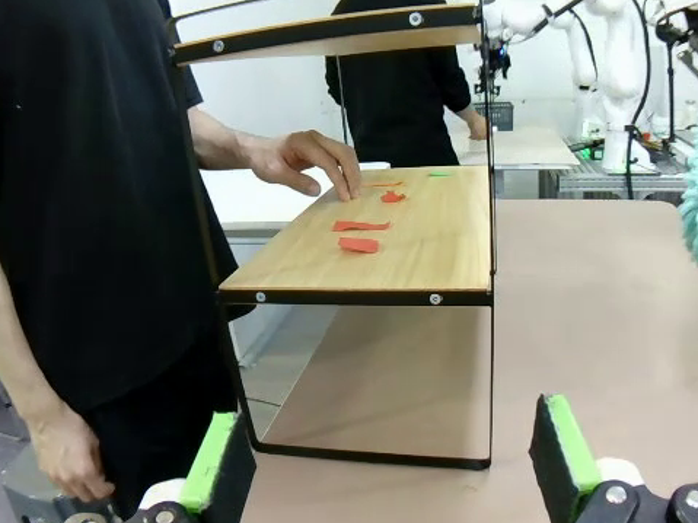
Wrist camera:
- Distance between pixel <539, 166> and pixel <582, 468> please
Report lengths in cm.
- 180.5cm
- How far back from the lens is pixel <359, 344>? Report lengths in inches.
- 23.9in
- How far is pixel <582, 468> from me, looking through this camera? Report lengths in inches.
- 4.0in
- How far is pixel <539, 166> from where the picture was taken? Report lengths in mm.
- 1753mm
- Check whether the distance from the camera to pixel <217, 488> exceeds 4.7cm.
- yep
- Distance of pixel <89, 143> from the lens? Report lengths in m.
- 0.480m
